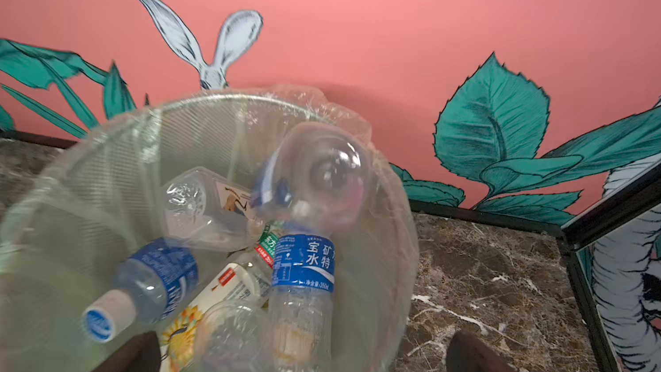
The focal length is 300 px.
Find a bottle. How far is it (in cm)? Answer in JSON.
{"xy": [302, 274], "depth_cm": 27.9}
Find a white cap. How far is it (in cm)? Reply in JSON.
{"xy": [108, 317], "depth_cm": 21.1}
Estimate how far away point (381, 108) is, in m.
0.45
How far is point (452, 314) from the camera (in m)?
0.45
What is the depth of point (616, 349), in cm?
46.4
